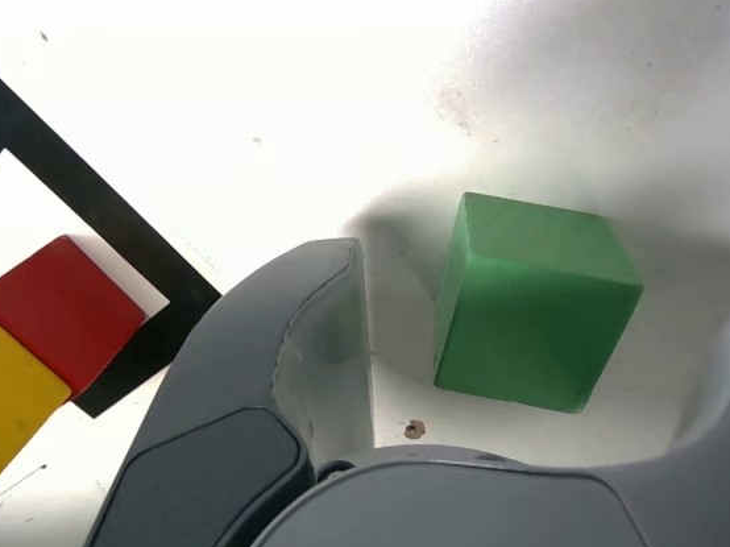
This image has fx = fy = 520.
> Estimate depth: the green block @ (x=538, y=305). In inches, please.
4.6
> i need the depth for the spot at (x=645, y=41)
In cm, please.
12.5
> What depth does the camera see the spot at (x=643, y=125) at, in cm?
13.4
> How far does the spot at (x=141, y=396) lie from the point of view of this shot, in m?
0.208
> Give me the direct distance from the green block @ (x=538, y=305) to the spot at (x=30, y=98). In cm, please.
15.5
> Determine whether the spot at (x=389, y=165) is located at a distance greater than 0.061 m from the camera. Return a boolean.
true
